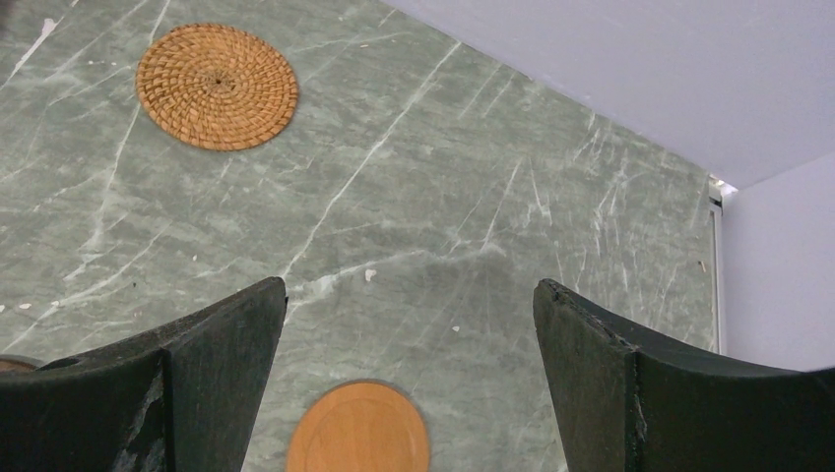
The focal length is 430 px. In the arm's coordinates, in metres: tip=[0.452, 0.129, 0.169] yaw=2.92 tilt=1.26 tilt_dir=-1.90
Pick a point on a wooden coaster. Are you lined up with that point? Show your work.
Wooden coaster: at (360, 430)
Where the gripper would land if lowered straight down: (341, 341)
Error right in the image ~ 0.017 m
Error up in the image ~ -0.056 m
Image right, in the arm's axes = (cos(yaw), sin(yaw)) = (cos(2.92), sin(2.92)) = (-0.976, 0.220)
Image up, in the arm's axes = (-sin(yaw), cos(yaw)) = (-0.220, -0.976)
Move = error right * image right + error up * image up = 0.017 * (-0.976, 0.220) + (-0.056) * (-0.220, -0.976) = (-0.004, 0.058) m
Goal = tip + move = (0.452, 0.129) + (-0.004, 0.058) = (0.448, 0.187) m
Length of the move = sqrt((-0.004)**2 + 0.058**2) = 0.058 m
Lined up (within 0.02 m)? 0.058 >= 0.02, so no
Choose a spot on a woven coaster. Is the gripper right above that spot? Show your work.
Woven coaster: at (216, 79)
Where the gripper would land if lowered straight down: (341, 341)
Error right in the image ~ -0.108 m
Error up in the image ~ 0.182 m
Image right, in the arm's axes = (cos(yaw), sin(yaw)) = (cos(2.92), sin(2.92)) = (-0.976, 0.220)
Image up, in the arm's axes = (-sin(yaw), cos(yaw)) = (-0.220, -0.976)
Move = error right * image right + error up * image up = -0.108 * (-0.976, 0.220) + 0.182 * (-0.220, -0.976) = (0.065, -0.201) m
Goal = tip + move = (0.452, 0.129) + (0.065, -0.201) = (0.517, -0.072) m
Length of the move = sqrt(0.065**2 + (-0.201)**2) = 0.211 m
Lined up (within 0.02 m)? 0.211 >= 0.02, so no
